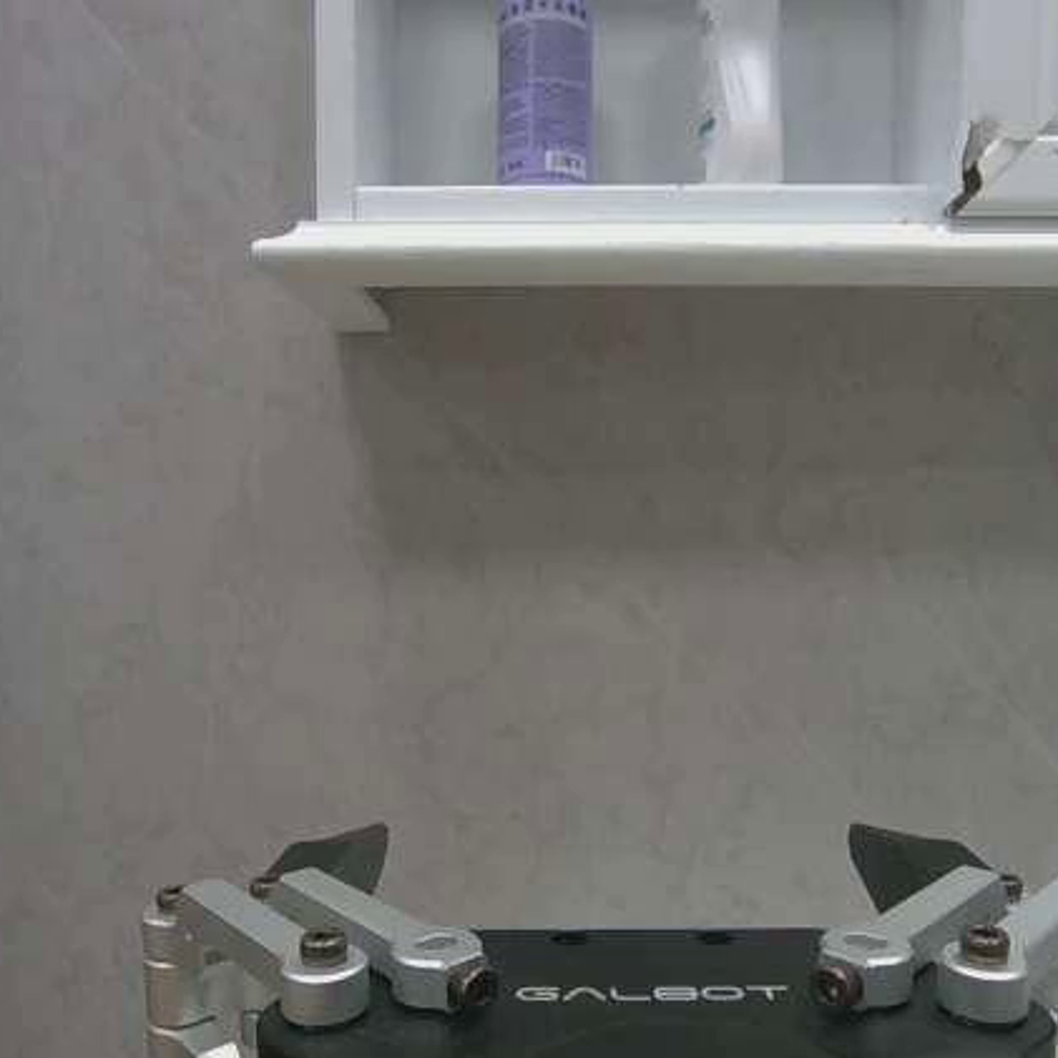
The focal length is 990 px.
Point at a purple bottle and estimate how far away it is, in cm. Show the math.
Pixel: (534, 94)
Endpoints: (501, 91), (591, 91)
Span in pixels = 591 − 501 = 90 px
Actual span ≈ 4.2 cm
Depth = focal length × actual span / span in pixels = 990 × 4.2 / 90 = 46.2 cm
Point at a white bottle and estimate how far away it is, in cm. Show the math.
Pixel: (742, 111)
Endpoints: (704, 91), (780, 91)
Span in pixels = 780 − 704 = 76 px
Actual span ≈ 3.4 cm
Depth = focal length × actual span / span in pixels = 990 × 3.4 / 76 = 44.3 cm
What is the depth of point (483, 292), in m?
0.533
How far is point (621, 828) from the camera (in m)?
0.552
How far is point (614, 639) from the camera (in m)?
0.544
